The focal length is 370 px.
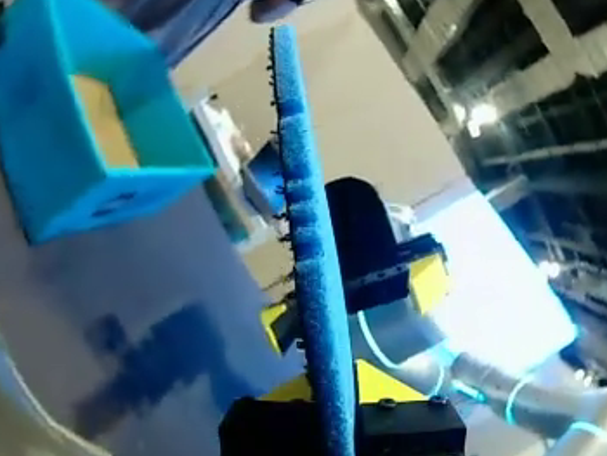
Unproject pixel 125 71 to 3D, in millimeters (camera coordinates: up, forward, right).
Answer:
(315, 647, -376)

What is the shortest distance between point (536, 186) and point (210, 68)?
5.02 m

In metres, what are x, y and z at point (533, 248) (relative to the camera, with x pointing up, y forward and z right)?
(-0.378, 5.411, 3.917)

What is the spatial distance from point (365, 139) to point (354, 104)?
262 millimetres

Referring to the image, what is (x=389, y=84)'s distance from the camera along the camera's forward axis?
93.56 inches

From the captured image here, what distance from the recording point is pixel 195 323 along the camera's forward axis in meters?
0.60

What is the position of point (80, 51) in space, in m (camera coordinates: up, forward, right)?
(0.294, 0.490, -0.392)

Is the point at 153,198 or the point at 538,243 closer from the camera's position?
the point at 153,198

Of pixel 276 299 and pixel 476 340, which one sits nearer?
pixel 476 340

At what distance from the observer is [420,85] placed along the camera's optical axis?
5.65 meters

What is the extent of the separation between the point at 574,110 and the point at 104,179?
16.017ft

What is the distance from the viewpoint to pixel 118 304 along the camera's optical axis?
43.9cm

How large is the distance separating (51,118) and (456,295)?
75.77 inches

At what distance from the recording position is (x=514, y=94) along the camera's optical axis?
413.0 centimetres

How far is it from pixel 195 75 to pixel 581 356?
6.86 metres

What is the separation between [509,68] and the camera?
3963 millimetres

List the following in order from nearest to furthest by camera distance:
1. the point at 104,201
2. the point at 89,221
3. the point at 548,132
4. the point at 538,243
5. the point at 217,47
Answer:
the point at 104,201 < the point at 89,221 < the point at 217,47 < the point at 548,132 < the point at 538,243

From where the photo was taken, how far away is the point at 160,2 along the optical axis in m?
0.57

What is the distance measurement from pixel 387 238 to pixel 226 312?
528 mm

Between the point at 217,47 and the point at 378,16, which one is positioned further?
the point at 378,16

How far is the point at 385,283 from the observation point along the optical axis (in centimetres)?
28.5

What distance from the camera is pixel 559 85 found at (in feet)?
10.79

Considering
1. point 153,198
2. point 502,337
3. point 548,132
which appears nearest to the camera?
point 153,198
